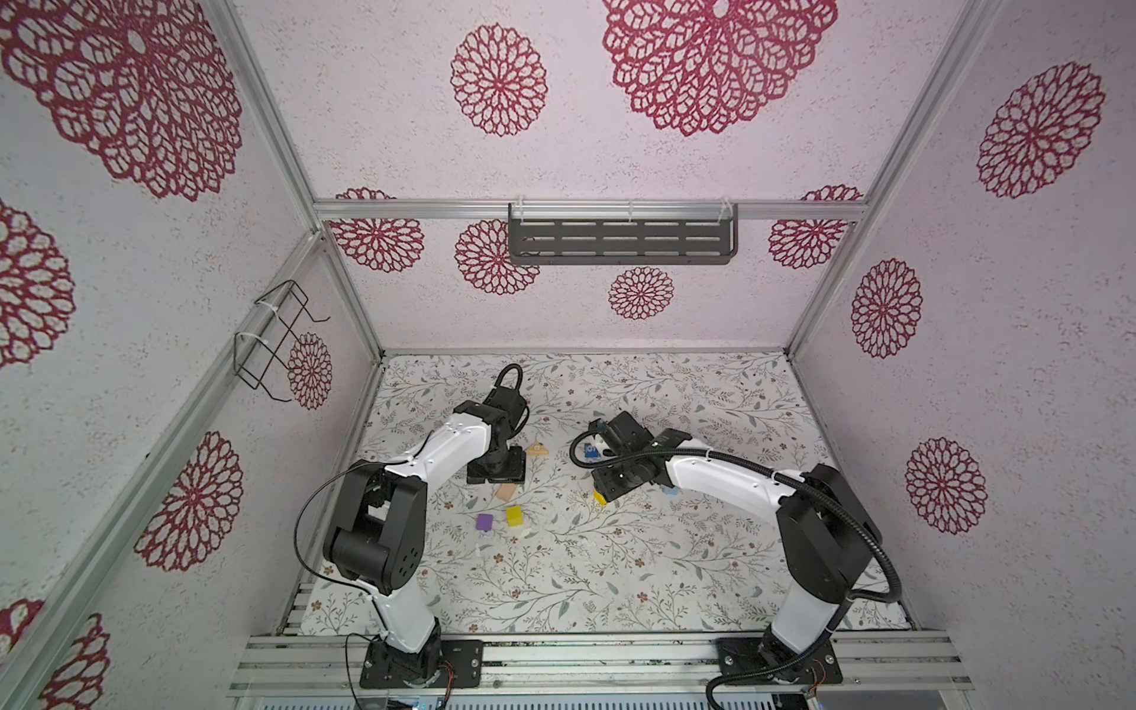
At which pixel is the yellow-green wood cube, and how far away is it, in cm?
(515, 517), 91.1 cm
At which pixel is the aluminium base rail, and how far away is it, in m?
(477, 665), 0.751 m
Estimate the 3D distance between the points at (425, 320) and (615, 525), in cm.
73.7
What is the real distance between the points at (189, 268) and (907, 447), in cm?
129.5
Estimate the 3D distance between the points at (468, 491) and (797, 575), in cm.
66.4
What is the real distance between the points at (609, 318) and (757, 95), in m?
0.580
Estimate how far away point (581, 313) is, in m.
1.198
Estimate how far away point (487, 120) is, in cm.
83.2
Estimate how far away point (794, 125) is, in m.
0.842
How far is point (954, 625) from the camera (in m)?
0.771
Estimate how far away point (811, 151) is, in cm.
87.9
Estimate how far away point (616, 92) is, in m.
0.796
